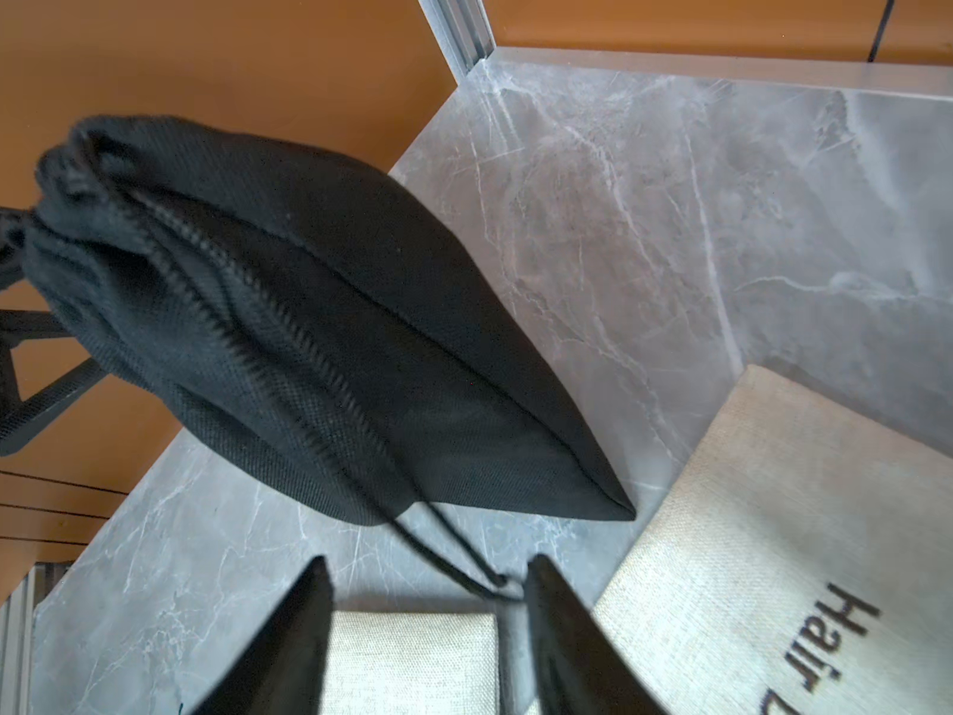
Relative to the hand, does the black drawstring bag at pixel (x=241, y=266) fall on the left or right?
left
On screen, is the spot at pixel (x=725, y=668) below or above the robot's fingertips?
below
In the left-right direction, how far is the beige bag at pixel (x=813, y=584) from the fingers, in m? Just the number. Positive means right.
0.139
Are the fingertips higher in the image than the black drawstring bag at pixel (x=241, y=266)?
no
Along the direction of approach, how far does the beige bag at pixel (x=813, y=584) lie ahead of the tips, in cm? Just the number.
3.3
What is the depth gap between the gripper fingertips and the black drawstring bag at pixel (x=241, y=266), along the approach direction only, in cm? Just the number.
1.5
